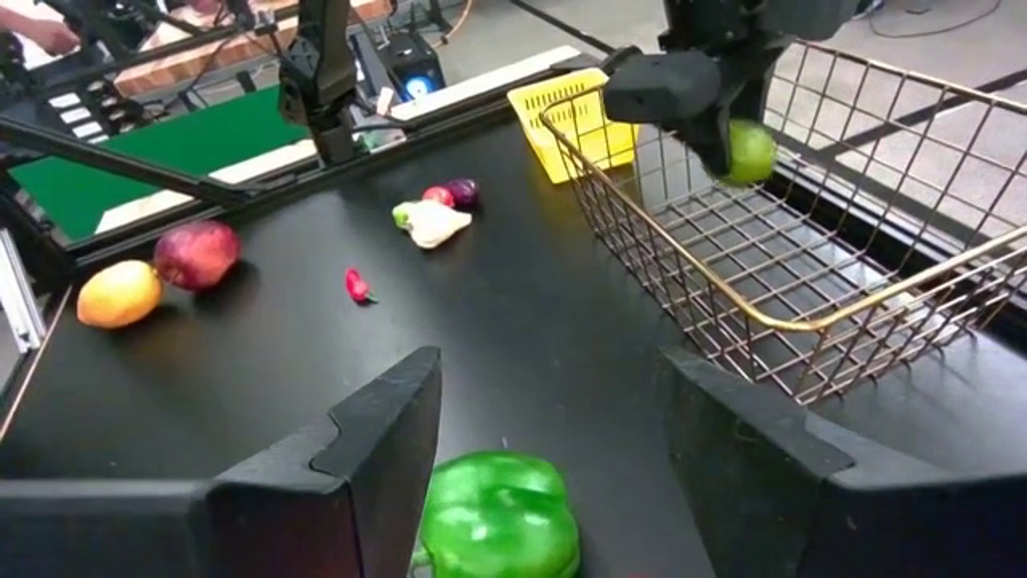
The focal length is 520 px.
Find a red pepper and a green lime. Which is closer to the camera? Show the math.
Red pepper: at (358, 289), depth ≈ 48.2 cm
Green lime: at (755, 146), depth ≈ 36.9 cm
Compare the depths: 36.9 < 48.2
Answer: green lime
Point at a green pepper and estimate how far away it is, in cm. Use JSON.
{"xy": [498, 521], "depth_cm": 23.4}
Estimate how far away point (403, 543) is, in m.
0.08
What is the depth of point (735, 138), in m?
0.37
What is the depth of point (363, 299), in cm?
48.4
